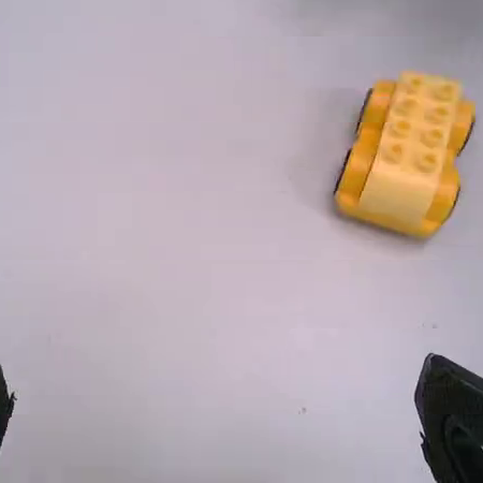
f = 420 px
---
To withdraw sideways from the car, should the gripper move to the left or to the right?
left
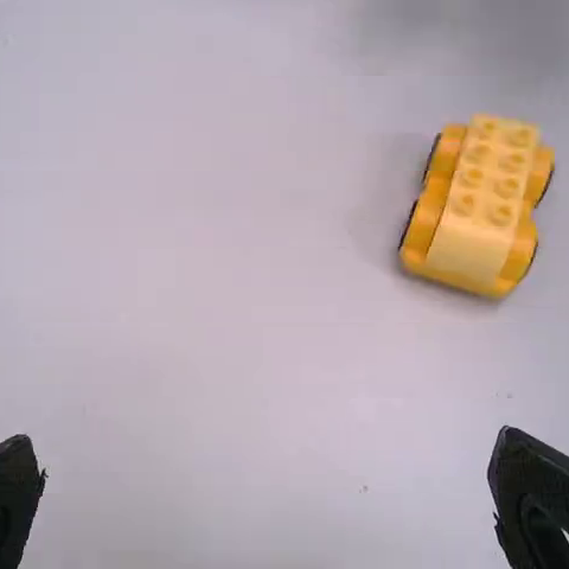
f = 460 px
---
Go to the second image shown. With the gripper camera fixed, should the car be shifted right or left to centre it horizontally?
left
